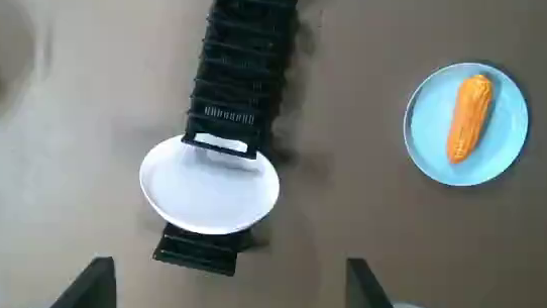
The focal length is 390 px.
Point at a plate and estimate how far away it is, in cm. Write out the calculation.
Pixel: (429, 110)
Endpoints: (404, 124), (528, 124)
Size in pixels = 528 − 404 = 124 px
True size ≈ 18.3 cm
Distance = focal length × true size / size in pixels = 390 × 18.3 / 124 = 57.6 cm
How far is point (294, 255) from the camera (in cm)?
62.7
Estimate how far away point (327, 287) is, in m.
0.633
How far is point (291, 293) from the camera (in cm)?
63.5
